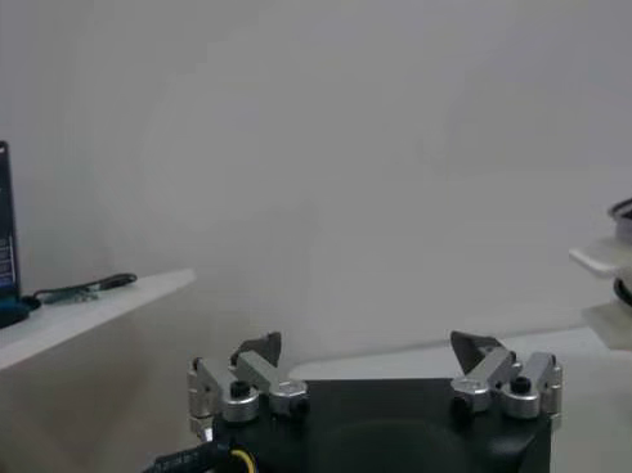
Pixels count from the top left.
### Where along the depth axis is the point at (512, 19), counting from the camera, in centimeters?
about 60.2 centimeters

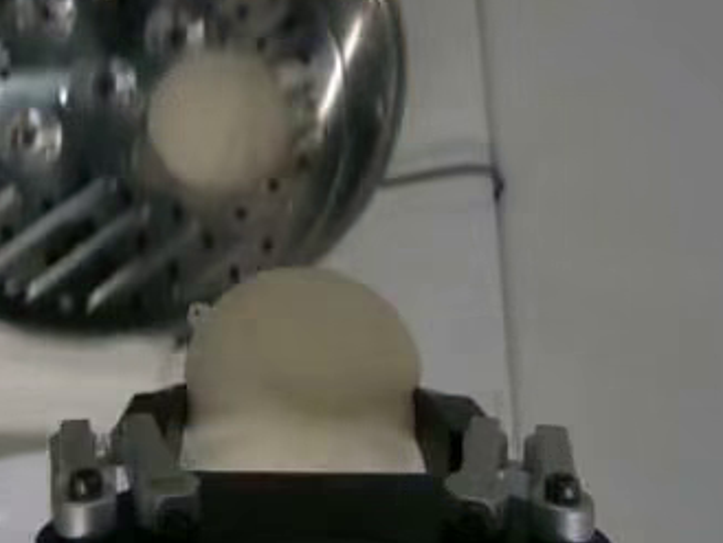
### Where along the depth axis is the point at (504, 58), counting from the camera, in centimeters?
about 63.8 centimeters

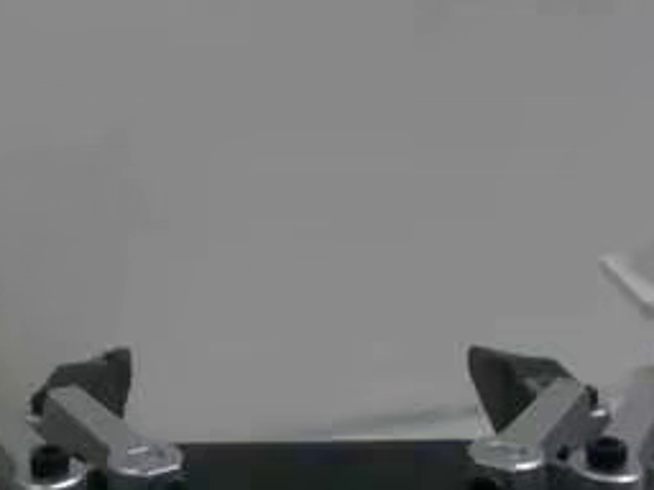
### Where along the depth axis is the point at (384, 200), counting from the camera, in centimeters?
about 69.6 centimeters

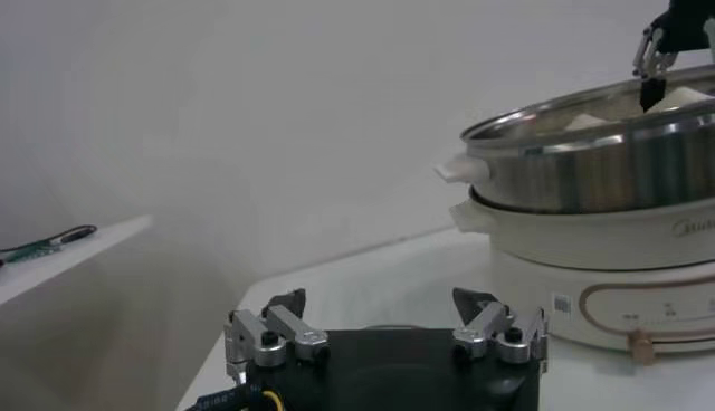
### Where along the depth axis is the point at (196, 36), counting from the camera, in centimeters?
about 67.6 centimeters

